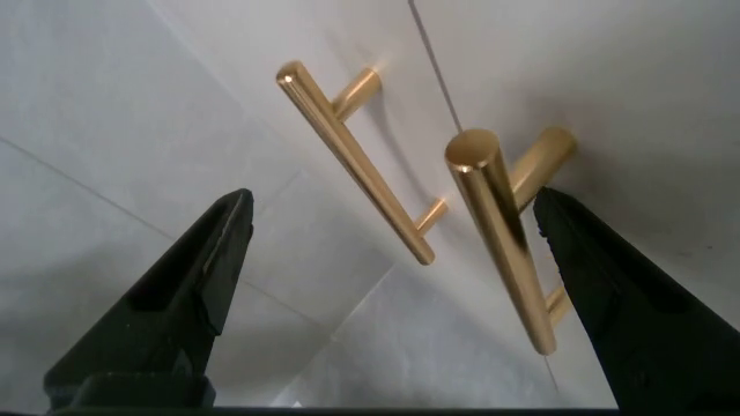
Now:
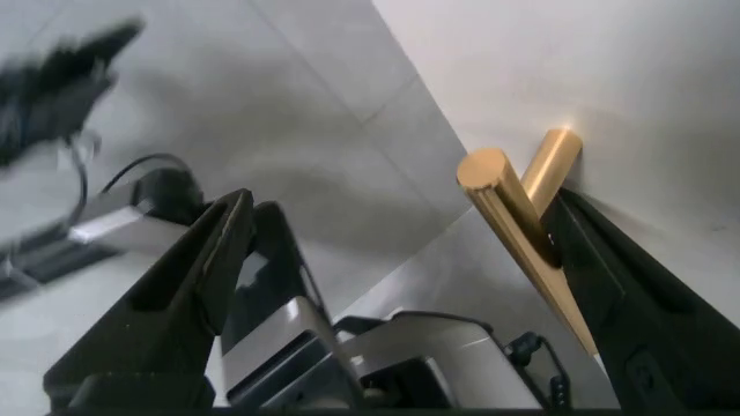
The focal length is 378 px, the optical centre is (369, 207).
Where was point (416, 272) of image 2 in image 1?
[305, 390]
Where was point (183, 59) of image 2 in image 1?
out of view
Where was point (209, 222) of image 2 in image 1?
on the gripper
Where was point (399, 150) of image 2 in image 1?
[261, 276]
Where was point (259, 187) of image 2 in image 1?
hidden
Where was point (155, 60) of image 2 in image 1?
out of view
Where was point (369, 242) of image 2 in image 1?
[246, 373]
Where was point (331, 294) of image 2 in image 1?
out of view
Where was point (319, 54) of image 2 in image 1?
[144, 204]
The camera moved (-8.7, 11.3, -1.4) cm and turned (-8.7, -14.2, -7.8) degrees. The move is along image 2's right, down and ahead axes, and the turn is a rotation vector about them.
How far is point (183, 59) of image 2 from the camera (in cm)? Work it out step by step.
Match in image 1: out of view, so can't triangulate
Estimated depth ≈ 51.2 cm
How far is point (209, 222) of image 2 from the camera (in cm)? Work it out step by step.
Match in image 1: it moves with the camera, so can't triangulate
Estimated depth ≈ 9.7 cm
